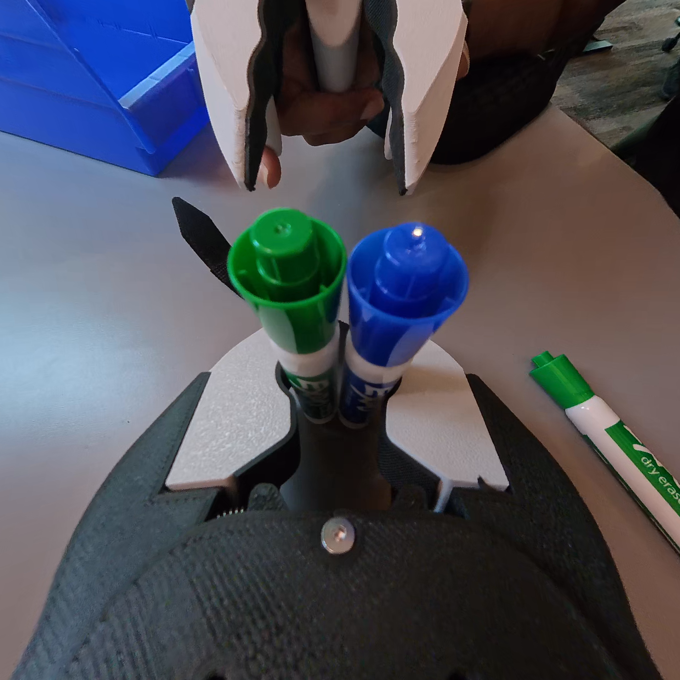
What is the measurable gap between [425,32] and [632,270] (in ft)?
0.665

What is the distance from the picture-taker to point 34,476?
0.134 m

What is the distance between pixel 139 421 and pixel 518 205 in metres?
0.285

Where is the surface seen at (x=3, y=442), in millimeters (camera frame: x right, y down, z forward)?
(-164, 50, 140)

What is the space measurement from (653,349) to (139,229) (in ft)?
1.098

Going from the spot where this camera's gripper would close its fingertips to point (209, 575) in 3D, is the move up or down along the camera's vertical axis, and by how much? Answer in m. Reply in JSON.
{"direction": "down", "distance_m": 0.046}

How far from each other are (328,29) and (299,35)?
1.9cm

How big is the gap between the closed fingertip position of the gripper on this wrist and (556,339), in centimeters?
13.1

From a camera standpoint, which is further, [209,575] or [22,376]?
[22,376]

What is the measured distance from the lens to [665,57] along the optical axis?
185.2 cm

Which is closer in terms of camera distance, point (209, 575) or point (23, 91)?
point (209, 575)

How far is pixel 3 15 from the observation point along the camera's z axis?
13.8 cm

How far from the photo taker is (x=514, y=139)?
0.248m

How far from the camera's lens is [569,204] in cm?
21.6

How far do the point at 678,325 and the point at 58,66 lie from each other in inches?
15.15

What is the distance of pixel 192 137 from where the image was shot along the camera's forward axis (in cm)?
23.6

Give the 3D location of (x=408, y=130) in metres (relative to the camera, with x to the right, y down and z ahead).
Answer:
(0.022, -0.066, 0.090)

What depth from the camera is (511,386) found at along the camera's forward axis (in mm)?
156

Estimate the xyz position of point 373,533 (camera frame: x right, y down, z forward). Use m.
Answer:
(0.006, 0.034, 0.050)

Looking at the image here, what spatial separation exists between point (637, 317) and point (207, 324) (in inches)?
10.30

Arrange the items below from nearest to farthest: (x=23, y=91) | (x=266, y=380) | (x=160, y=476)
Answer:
(x=160, y=476), (x=266, y=380), (x=23, y=91)

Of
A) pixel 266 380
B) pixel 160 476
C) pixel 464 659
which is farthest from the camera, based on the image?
pixel 266 380

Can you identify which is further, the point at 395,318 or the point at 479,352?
the point at 479,352

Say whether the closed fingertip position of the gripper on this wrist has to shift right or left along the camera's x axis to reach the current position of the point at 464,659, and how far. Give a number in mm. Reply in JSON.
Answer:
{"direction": "right", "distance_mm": 17}

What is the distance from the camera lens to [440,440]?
2.81 inches

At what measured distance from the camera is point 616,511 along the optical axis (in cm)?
13.2

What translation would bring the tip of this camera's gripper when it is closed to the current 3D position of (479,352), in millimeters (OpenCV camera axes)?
(81, 16, 20)
